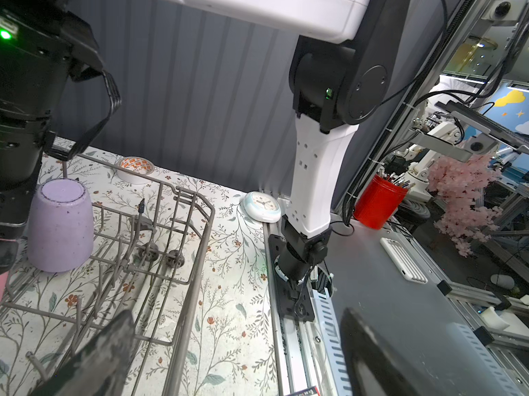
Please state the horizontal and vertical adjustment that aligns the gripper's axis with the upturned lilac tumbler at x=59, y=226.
left by 0.215 meters, then down by 0.078 meters
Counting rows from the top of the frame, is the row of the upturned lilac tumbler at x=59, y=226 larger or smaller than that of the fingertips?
smaller
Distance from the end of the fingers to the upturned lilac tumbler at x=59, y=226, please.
0.289 meters
